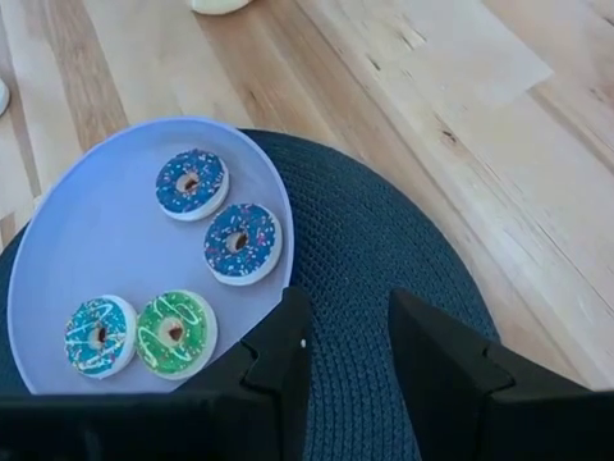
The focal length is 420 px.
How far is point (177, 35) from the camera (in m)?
0.350
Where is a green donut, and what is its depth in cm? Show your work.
Pixel: (177, 331)
Edge pixels: (137, 335), (216, 335)
Apparent size = 216 - 137 = 79 px
Physical size ≈ 4.7 cm
Depth = focal length * physical size / apparent size = 420 * 4.7 / 79 = 25.0 cm
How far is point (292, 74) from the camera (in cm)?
30.1
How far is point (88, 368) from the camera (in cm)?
23.9
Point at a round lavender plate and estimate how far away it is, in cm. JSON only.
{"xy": [102, 247], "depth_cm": 28.4}
